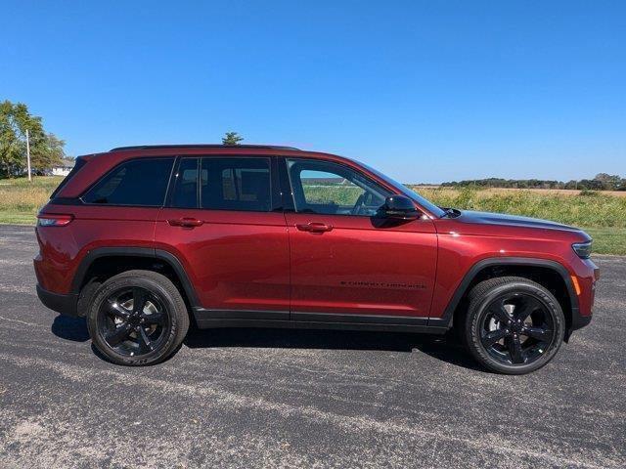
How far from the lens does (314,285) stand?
360 centimetres

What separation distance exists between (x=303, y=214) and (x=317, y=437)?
168cm

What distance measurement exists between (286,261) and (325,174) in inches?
33.9

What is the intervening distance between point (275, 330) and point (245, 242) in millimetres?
1430

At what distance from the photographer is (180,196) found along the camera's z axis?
3.73 meters

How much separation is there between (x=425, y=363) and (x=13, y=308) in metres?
4.82

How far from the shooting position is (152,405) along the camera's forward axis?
10.0 feet

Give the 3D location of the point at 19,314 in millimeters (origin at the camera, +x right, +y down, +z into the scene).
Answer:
(-3389, 919, 5027)

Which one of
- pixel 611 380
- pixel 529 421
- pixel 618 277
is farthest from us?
pixel 618 277

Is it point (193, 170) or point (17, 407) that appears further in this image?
point (193, 170)

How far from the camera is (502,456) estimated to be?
99.9 inches

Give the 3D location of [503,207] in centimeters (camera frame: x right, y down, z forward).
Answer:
(933, -132, 2139)

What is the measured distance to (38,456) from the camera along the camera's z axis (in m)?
2.47

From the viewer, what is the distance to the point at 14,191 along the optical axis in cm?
2922

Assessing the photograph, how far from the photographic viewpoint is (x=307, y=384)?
11.1 ft

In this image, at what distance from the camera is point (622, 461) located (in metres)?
2.49

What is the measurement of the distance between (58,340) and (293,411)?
2.67m

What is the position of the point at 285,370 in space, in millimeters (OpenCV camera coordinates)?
(-231, 1131, 3613)

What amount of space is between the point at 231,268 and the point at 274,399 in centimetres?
110

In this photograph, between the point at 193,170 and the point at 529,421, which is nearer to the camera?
the point at 529,421

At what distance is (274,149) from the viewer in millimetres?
3869

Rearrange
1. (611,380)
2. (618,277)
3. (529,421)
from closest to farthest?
(529,421), (611,380), (618,277)
